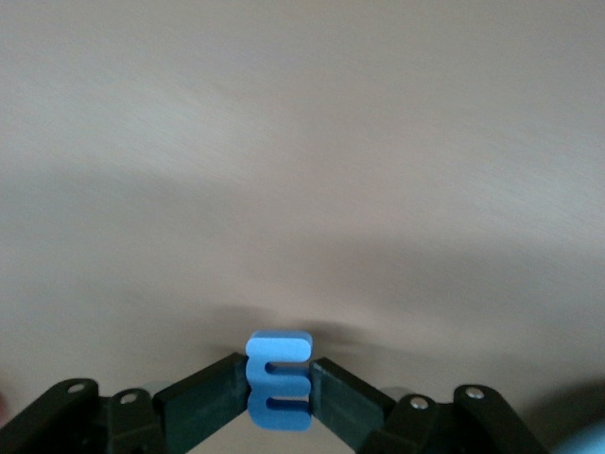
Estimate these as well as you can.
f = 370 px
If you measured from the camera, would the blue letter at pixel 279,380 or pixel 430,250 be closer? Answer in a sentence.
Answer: Comparing the blue letter at pixel 279,380 with pixel 430,250, the nearer to the camera is the blue letter at pixel 279,380.
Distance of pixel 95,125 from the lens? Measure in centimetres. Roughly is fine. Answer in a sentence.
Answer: Measured from the camera, pixel 95,125 is 17 cm away.
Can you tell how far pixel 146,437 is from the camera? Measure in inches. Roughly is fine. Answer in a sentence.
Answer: Seen from the camera, pixel 146,437 lies at a depth of 3 in.
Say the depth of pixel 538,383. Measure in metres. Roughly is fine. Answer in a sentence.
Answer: Relative to the camera, pixel 538,383 sits at a depth of 0.17 m.
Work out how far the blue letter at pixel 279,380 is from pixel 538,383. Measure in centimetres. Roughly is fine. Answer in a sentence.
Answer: The segment joining the blue letter at pixel 279,380 and pixel 538,383 has a length of 13 cm.
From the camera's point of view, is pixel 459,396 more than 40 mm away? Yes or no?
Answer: Yes
